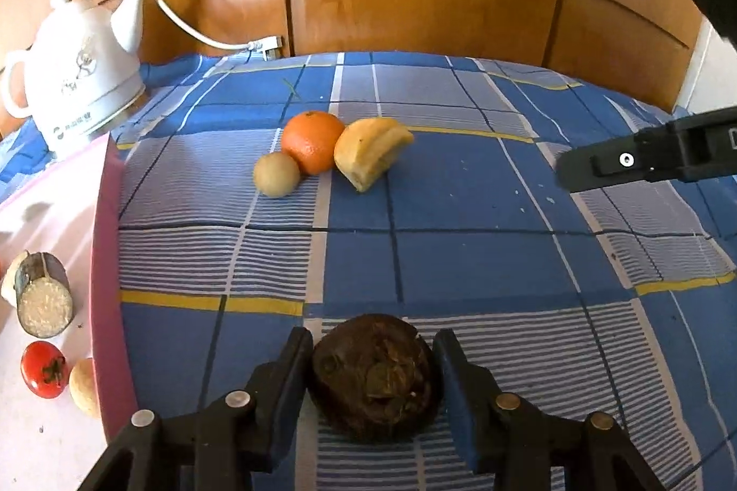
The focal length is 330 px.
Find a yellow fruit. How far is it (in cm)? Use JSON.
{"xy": [369, 145], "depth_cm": 16.5}
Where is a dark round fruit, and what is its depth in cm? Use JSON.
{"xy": [375, 379], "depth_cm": 9.4}
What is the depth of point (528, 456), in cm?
5.4
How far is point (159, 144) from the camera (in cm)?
21.8
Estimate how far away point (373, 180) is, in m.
0.178
